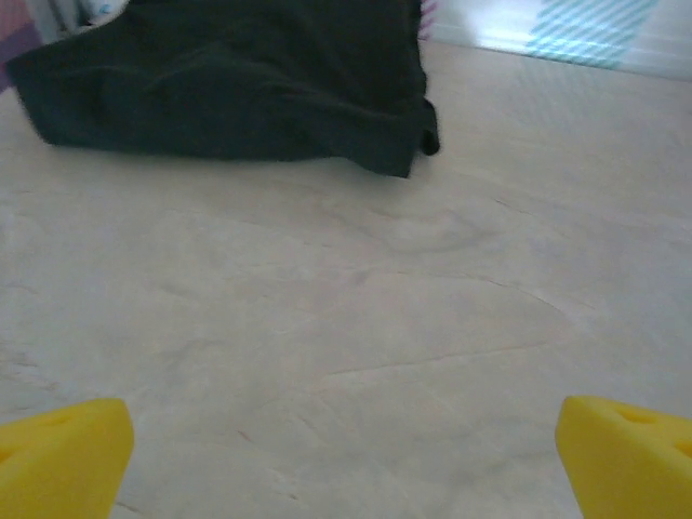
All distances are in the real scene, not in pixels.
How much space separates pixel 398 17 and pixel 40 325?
0.280 metres

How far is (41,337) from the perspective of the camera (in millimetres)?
173

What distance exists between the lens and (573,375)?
7.18 inches

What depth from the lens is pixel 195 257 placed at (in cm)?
20.7

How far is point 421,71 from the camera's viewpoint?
26.8 cm

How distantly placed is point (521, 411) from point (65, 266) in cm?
21.2

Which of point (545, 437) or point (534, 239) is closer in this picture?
point (545, 437)

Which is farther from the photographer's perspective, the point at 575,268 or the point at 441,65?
the point at 441,65

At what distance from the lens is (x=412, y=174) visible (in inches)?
10.27

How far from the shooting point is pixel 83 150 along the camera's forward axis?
0.823 ft

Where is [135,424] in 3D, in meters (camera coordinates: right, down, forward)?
(-0.075, 0.060, 0.155)

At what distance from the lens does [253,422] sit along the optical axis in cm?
15.9

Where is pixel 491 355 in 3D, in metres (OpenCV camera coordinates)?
(0.067, 0.041, 0.186)

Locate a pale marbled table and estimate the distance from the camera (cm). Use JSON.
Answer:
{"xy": [378, 304], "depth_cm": 19.8}

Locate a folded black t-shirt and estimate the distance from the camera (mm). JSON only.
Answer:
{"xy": [228, 88], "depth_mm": 225}

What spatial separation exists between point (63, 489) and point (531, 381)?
168 millimetres

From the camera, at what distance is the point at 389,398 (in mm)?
170

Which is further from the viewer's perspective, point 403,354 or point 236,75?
point 236,75

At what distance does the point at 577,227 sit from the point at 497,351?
106mm
